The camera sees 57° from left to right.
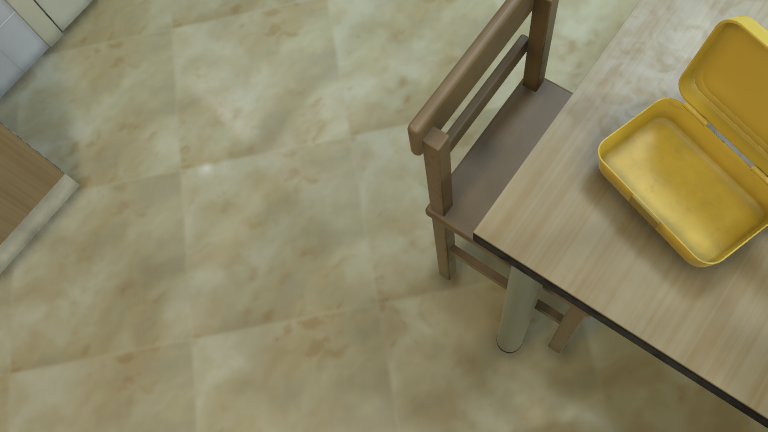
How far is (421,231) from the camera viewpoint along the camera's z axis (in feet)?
5.765

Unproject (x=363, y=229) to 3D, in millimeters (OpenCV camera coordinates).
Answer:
(-51, 34, 1776)

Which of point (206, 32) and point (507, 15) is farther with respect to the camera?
point (206, 32)

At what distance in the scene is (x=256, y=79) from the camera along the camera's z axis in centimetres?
196.9

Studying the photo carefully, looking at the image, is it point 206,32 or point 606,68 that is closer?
point 606,68

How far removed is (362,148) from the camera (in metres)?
1.857

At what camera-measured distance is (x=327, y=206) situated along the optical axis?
180.9 cm

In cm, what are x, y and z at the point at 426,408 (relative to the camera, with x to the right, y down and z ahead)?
(9.6, 43.4, 160.5)

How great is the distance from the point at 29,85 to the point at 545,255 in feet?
5.630

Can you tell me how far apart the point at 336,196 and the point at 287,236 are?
0.526 ft

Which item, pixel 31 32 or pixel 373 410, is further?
pixel 31 32

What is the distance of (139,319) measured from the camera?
69.13 inches

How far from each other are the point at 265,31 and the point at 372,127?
448 mm

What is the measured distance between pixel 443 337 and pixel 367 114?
0.627 metres

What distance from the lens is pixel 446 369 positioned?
5.351 ft

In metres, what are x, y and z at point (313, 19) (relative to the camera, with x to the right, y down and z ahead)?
(-0.200, -0.558, 2.020)

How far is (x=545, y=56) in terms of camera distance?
4.193 feet

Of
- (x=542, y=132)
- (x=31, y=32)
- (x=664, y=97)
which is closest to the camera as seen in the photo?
(x=664, y=97)

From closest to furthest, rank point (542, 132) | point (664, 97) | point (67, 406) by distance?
point (664, 97)
point (542, 132)
point (67, 406)

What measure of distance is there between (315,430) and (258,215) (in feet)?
1.822

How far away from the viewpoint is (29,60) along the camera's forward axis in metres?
2.053

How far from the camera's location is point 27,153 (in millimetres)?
1670

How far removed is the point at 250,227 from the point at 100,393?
20.92 inches
